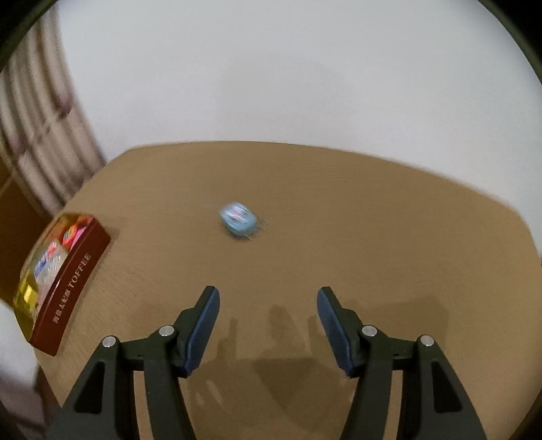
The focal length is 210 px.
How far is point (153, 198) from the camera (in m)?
0.316
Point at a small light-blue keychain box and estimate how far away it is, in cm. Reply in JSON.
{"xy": [238, 220], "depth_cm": 21.5}
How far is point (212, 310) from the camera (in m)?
0.099
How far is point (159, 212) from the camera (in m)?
0.287
